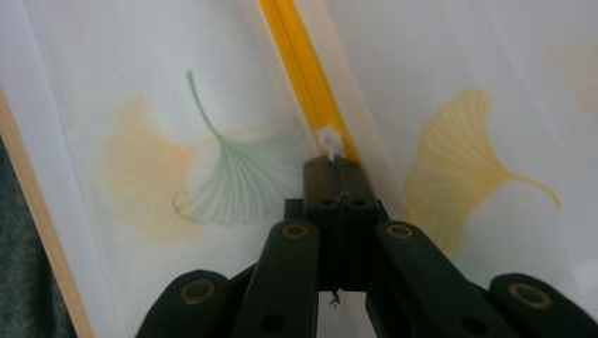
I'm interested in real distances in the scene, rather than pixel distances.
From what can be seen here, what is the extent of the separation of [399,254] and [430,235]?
0.055m

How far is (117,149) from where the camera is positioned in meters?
0.123

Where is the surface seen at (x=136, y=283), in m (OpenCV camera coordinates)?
(-0.064, 0.045, 0.120)

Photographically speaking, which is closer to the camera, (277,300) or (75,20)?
(277,300)

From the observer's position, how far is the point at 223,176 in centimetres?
11.1

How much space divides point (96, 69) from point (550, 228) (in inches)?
7.65

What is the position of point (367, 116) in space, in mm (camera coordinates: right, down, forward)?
(25, -19, 112)

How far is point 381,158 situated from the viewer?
0.364ft

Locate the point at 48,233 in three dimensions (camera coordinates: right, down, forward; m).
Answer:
(-0.102, 0.026, 0.124)

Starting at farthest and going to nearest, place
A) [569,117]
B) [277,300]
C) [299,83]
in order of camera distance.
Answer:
[569,117]
[299,83]
[277,300]

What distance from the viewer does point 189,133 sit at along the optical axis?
0.124 m

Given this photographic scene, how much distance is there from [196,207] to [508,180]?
0.423 feet

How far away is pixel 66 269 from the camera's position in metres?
0.125

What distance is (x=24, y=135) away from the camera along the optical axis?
0.117 m

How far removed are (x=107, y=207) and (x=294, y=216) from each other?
0.085m

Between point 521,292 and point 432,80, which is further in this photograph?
point 432,80

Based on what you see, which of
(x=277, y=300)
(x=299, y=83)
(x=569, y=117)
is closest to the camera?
(x=277, y=300)

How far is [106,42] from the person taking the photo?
11.7 centimetres

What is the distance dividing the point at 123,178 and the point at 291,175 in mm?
70

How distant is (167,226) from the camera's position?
12.6 centimetres

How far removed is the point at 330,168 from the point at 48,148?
0.111 metres

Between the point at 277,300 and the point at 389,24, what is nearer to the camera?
the point at 277,300

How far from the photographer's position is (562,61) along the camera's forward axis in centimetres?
13.2
